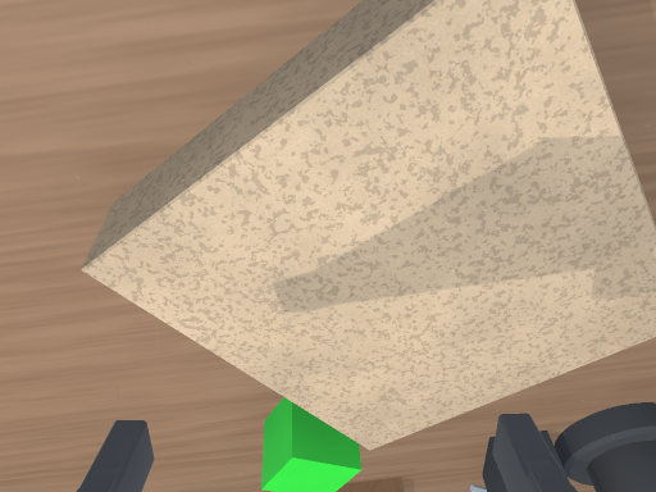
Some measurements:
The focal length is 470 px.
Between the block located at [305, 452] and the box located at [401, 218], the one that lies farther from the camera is the block.
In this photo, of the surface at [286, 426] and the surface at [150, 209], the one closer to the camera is the surface at [150, 209].
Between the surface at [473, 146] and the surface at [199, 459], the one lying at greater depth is the surface at [199, 459].
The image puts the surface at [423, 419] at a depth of 242 millimetres.
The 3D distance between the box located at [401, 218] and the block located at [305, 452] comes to 167 millimetres.
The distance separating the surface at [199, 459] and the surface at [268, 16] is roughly 308 millimetres.
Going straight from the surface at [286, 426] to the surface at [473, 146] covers 204 millimetres.
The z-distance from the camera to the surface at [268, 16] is 151 millimetres.
